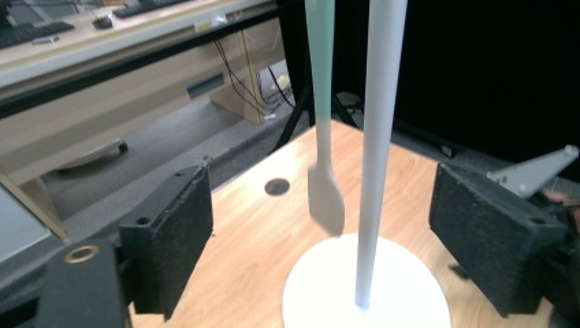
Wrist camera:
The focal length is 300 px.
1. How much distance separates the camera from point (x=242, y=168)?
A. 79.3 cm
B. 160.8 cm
B
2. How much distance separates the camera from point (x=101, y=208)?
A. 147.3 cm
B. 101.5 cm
A
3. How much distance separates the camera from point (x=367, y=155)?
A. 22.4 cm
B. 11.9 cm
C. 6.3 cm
A
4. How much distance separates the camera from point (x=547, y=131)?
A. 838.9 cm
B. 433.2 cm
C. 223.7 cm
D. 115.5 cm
D
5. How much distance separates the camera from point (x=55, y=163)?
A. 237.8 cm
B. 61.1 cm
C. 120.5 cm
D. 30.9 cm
C
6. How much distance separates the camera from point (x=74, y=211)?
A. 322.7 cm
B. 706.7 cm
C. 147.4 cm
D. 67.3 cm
C
